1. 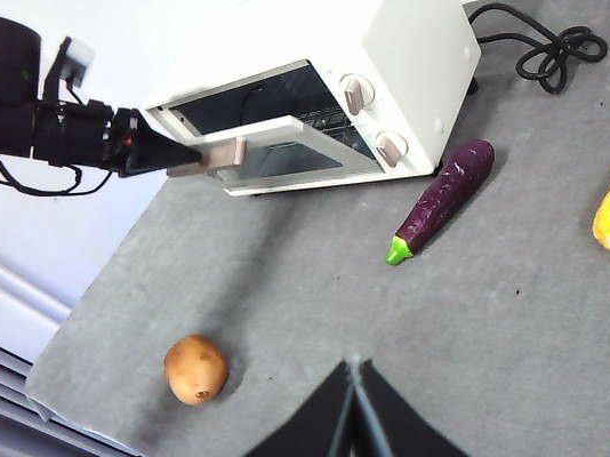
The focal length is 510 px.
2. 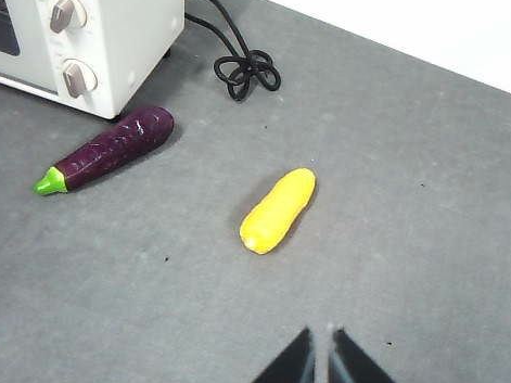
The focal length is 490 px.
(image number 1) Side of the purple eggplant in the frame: right.
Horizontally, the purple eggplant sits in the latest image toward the left.
